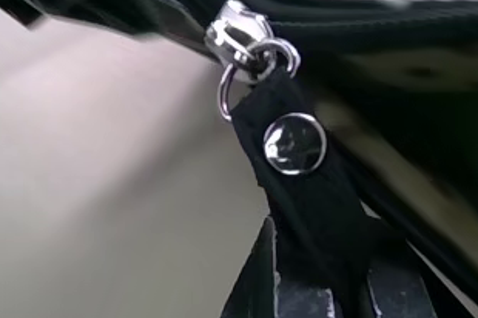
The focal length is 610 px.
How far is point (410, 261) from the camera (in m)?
0.077
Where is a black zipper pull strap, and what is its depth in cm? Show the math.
Pixel: (306, 173)
Edge pixels: (260, 84), (352, 289)
Span in pixels = √((352 - 260)² + (289 - 84)²) = 225 px
Real span ≈ 3.0 cm
Distance = focal length · real span / span in pixels = 610 · 3.0 / 225 = 8.1 cm
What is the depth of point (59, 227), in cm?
18.9
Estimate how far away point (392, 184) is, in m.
0.083
